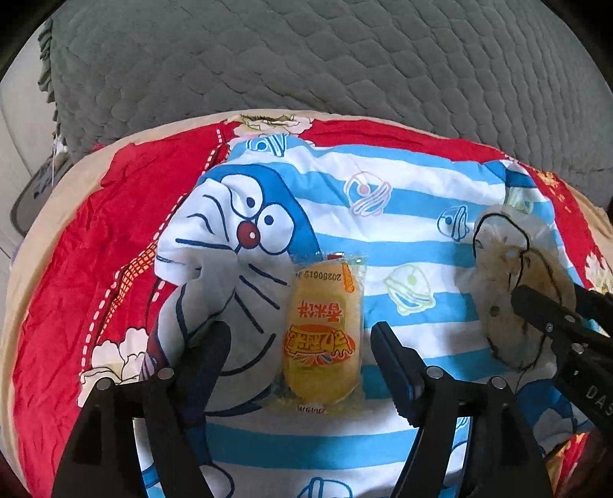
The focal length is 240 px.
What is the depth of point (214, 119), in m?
0.286
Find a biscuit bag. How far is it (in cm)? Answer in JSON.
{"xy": [318, 377], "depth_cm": 10.2}
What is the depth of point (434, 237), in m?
0.169
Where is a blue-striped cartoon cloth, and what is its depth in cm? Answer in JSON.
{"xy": [284, 199], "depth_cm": 15.5}
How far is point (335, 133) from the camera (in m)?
0.254
